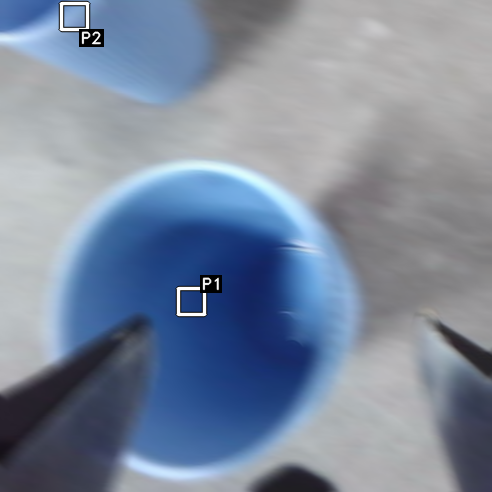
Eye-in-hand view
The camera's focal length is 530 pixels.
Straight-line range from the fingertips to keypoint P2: 0.145 m.
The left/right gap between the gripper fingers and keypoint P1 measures 0.036 m to the left.
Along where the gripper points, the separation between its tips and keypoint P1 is 0.066 m.
